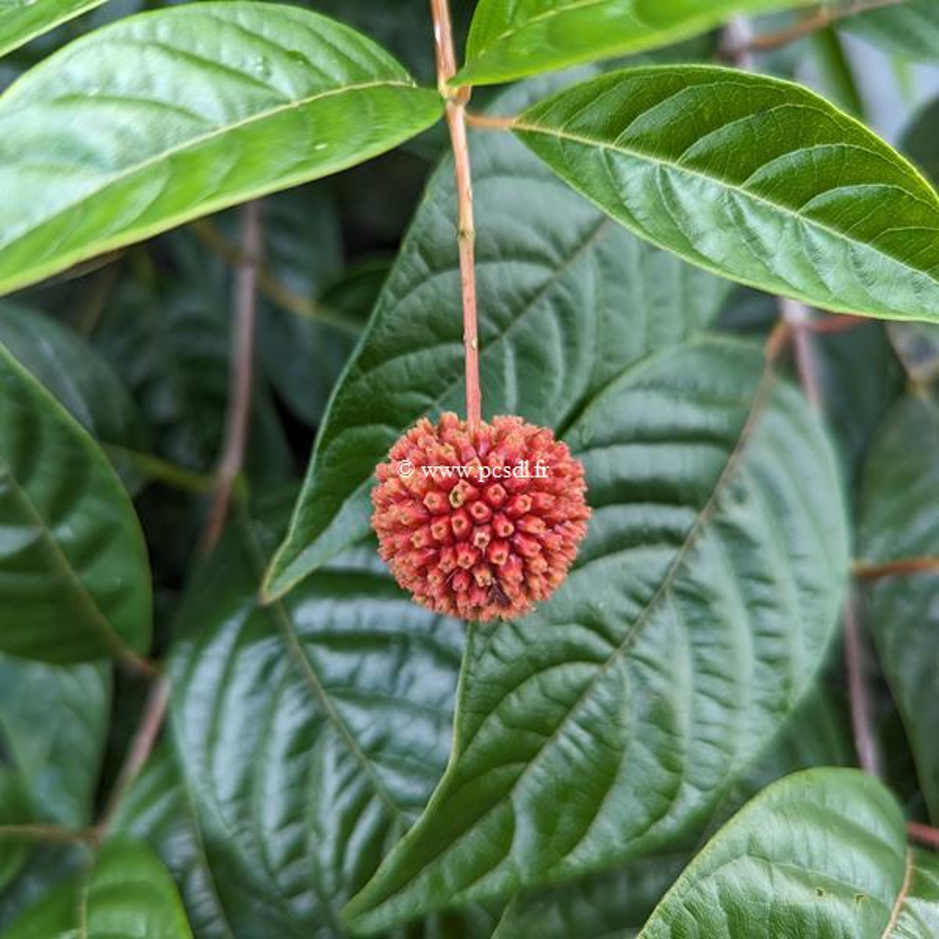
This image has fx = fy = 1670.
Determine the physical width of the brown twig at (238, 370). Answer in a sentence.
It's about 3 millimetres across.
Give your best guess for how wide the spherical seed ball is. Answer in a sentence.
I'd put it at 21 millimetres.
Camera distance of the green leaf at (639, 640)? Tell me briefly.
Depth: 187 millimetres.
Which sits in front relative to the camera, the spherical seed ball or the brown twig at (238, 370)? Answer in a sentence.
The spherical seed ball is closest.
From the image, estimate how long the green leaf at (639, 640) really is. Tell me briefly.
Maybe 75 millimetres.
